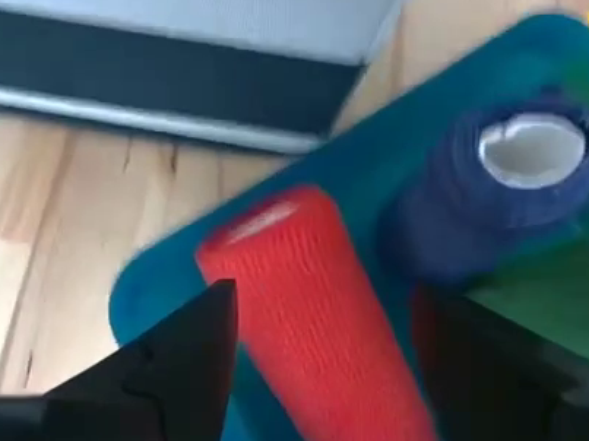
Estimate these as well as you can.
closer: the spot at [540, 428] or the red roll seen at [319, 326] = spot at [540, 428]
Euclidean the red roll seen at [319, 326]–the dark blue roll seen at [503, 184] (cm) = 6.3
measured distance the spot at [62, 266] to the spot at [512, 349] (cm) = 18.7
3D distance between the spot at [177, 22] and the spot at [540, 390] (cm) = 11.5
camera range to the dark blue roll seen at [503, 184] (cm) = 10.4
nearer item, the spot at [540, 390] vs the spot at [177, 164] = spot at [540, 390]
